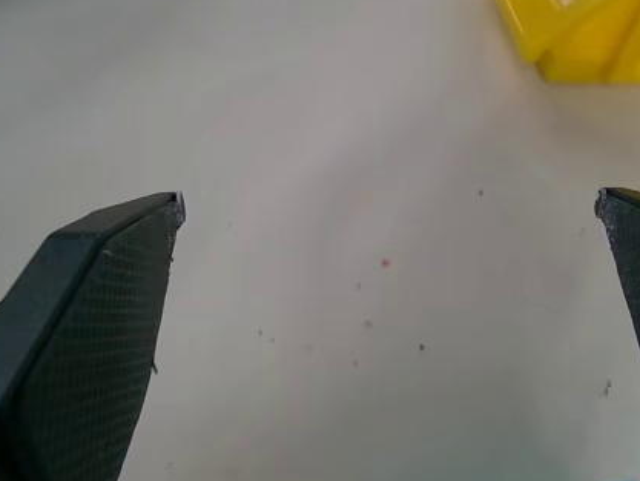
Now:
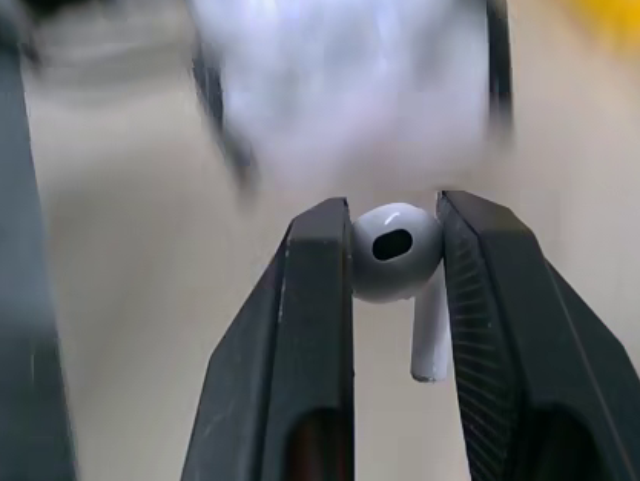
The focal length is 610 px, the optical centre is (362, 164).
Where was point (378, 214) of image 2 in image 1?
moved
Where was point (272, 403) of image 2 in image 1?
on the gripper
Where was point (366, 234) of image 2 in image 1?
moved
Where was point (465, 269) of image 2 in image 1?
on the gripper
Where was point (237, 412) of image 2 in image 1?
on the gripper
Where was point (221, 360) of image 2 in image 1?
on the gripper
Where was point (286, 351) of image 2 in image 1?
on the gripper
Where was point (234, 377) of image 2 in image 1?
on the gripper
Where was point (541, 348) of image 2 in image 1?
on the gripper
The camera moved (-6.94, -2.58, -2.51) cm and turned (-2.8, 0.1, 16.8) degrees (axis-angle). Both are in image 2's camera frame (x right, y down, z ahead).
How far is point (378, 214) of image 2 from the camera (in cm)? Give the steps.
In image 1: it moved, so can't triangulate
Estimated depth ≈ 9.6 cm
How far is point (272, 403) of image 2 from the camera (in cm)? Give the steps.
In image 1: it moves with the camera, so can't triangulate
Estimated depth ≈ 5.9 cm
